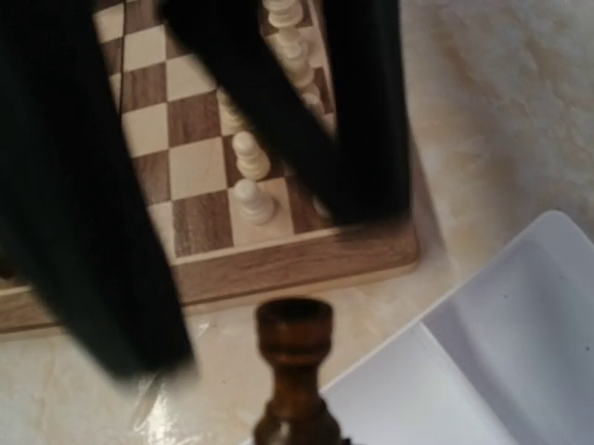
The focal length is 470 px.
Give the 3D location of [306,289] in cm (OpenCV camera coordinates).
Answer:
(0.7, 3.2, 22.4)

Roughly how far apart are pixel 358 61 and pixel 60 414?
0.249 metres

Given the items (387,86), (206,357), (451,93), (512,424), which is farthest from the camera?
(451,93)

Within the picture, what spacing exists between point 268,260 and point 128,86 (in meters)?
0.140

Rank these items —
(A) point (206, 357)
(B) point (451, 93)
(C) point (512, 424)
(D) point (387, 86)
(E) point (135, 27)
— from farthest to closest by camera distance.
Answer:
(E) point (135, 27)
(B) point (451, 93)
(A) point (206, 357)
(C) point (512, 424)
(D) point (387, 86)

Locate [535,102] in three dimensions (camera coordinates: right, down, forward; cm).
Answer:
(14.0, -6.9, 25.0)

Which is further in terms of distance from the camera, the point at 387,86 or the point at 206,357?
the point at 206,357

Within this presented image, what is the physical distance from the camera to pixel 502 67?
261mm

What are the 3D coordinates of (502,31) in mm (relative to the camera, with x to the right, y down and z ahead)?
(131, -120, 269)

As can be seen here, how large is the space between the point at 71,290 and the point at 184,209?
0.617ft

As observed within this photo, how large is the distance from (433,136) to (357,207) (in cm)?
18.3

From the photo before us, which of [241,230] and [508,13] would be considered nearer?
[241,230]

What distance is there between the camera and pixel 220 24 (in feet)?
0.335

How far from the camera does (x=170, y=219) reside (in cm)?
23.4

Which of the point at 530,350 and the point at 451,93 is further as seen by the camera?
the point at 451,93

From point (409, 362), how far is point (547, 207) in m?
0.109

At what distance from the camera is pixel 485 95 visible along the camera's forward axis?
256 mm

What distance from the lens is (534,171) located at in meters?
0.238

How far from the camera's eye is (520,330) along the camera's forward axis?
212mm

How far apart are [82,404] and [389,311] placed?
0.561 ft

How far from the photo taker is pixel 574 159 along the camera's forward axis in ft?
0.774

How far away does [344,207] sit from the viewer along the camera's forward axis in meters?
0.090

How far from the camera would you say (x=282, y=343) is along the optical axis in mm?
72
